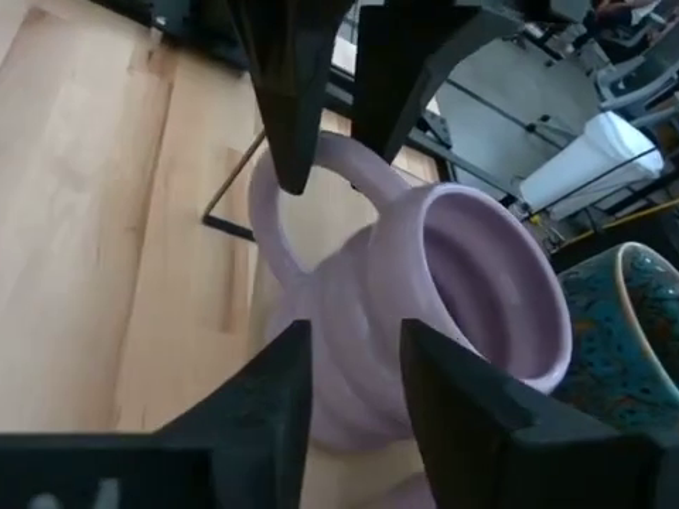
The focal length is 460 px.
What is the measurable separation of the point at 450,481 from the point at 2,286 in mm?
323

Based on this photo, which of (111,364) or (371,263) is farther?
(111,364)

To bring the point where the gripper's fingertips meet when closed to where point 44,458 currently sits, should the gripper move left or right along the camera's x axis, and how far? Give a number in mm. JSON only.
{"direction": "left", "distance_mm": 28}

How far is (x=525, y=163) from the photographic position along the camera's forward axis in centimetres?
299.2

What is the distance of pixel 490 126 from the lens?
2965 millimetres

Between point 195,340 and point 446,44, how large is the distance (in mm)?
278

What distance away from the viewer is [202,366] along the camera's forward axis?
346 millimetres

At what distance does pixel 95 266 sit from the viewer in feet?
1.10

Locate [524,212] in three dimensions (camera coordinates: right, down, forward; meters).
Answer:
(1.039, -0.235, 2.644)

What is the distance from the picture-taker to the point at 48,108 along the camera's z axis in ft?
1.22

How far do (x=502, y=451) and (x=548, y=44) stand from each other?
4705mm

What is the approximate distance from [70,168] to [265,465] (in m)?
0.38

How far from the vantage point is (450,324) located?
141 mm

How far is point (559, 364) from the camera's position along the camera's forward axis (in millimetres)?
160

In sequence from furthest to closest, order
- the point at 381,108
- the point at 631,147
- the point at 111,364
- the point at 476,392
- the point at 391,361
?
the point at 631,147 > the point at 111,364 > the point at 381,108 > the point at 391,361 > the point at 476,392

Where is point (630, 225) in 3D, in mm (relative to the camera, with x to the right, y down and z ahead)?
(1298, -129, 2108)

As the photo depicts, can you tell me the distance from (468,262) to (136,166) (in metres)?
0.32

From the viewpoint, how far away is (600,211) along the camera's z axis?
3019mm

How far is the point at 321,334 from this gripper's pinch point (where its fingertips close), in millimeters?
64

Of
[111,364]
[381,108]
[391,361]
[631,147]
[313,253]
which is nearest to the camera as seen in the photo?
[391,361]

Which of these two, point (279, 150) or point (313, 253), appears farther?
point (313, 253)

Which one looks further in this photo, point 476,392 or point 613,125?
point 613,125

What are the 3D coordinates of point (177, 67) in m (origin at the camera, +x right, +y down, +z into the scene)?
(-0.174, -0.201, 0.485)

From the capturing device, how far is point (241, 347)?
372 millimetres

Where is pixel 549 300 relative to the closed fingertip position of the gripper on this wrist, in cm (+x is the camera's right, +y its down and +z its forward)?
(7.4, -0.2, 6.8)

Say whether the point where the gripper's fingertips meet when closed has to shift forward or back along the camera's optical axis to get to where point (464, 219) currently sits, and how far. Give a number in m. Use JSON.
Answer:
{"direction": "forward", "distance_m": 0.076}

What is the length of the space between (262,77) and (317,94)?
0.02 meters
